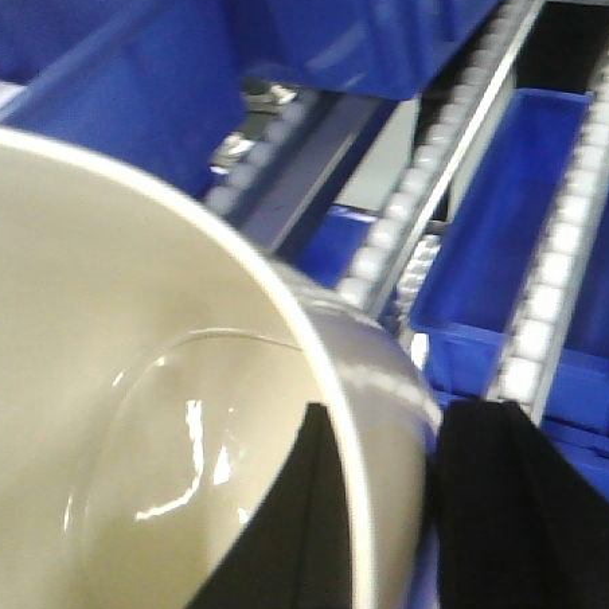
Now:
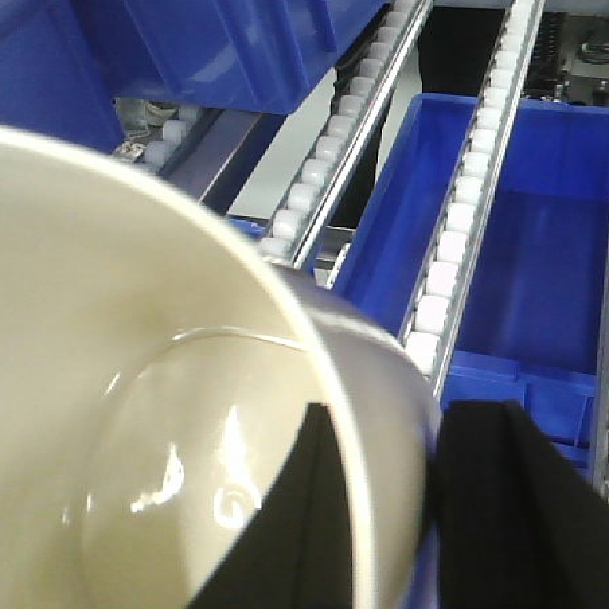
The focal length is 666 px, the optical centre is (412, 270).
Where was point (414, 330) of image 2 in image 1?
[526, 316]
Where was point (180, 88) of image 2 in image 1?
[303, 69]
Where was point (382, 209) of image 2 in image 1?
[477, 200]
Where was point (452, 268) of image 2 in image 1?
[565, 259]
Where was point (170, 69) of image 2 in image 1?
[297, 50]
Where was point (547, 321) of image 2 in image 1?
out of view
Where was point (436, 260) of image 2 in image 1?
[548, 251]
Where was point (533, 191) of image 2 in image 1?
out of view
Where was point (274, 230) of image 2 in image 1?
[388, 212]
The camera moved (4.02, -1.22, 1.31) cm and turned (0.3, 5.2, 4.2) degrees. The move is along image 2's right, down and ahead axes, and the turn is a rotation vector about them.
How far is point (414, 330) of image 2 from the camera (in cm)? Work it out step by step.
Match in image 1: (526, 316)
Lens distortion: small
Without the rotation = (526, 316) rotated by (-0.3, -5.2, -4.2) degrees = (468, 313)
Disparity in x = 468 − 414 = 54 px
Pixels from centre = 468 − 412 = 56 px
Depth = (focal length × move right − pixels from centre × move ahead) / disparity = (666 × 4.02 − 56 × 1.31) / 54 = (2677.32 − 73.36) / 54 = 2603.96 / 54 = 48.2 cm
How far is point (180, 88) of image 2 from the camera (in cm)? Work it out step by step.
Match in image 1: (303, 69)
Lens distortion: small
Without the rotation = (303, 69) rotated by (-0.3, -5.2, -4.2) degrees = (225, 80)
Disparity in x = 225 − 180 = 45 px
Pixels from centre = 225 − 412 = -187 px
Depth = (focal length × move right − pixels from centre × move ahead) / disparity = (666 × 4.02 − (-187) × 1.31) / 45 = (2677.32 − (-244.97)) / 45 = 2922.29 / 45 = 64.9 cm
